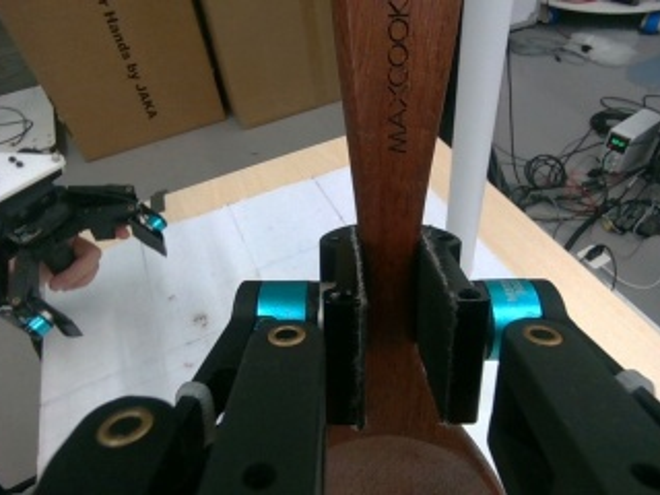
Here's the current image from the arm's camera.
Is pixel x=27, y=465 more remote from the camera than pixel x=223, y=93? No.
Find the depth of pixel x=250, y=93. Measure in cm. Tell me briefly. 192.6 centimeters from the camera.
Taking depth into account, what's the distance between pixel x=153, y=310 and pixel x=174, y=306? Measure in cm. Answer in a sentence. I get 2.4 centimeters.
Measure pixel x=27, y=465 to pixel x=250, y=93, straight line. Measure in cm. Tell me briefly. Just about 150.1 centimeters.
Work out how far pixel x=153, y=310 is from the camera's viewpoint. Measure in cm. Tell me briefly. Depth: 51.8 centimeters.
does pixel x=576, y=364 sit closer to the lens than pixel x=174, y=306 does Yes.
Give the depth of pixel x=543, y=83 relative to the camera. Measure in cm. Tell me briefly. Approximately 205.1 centimeters.
Estimate the real-world distance between pixel x=543, y=83 and pixel x=576, y=364. Measure in cm. Tell me briefly. Somewhere around 234.4 centimeters.
